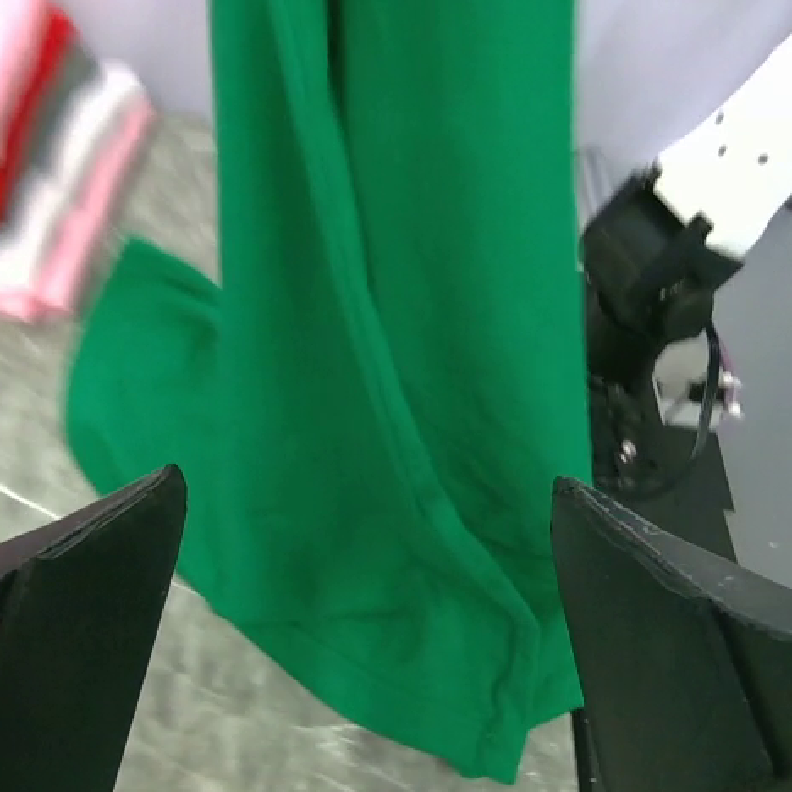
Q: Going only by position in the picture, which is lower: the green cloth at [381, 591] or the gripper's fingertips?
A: The green cloth at [381, 591] is lower in the picture.
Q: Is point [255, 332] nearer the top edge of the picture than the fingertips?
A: Yes.
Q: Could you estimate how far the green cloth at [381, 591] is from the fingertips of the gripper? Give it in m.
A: Around 0.216 metres to the green cloth at [381, 591].
